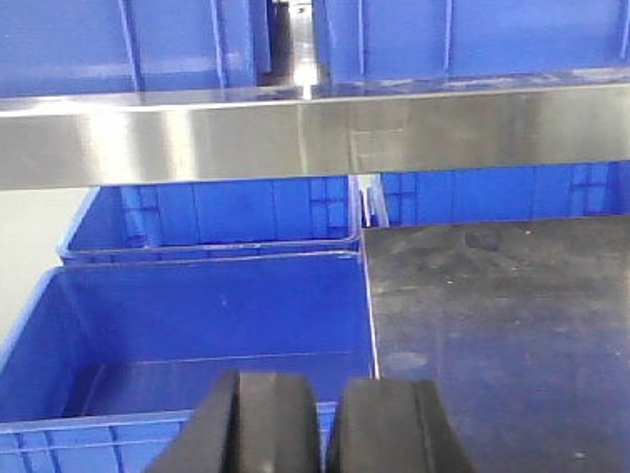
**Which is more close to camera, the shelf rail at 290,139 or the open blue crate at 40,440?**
Going with the shelf rail.

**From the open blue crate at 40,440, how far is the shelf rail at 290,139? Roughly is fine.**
Roughly 45 cm in a straight line.

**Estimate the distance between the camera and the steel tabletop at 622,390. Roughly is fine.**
The depth is 44 cm.

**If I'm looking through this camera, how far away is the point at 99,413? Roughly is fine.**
Looks like 108 cm.

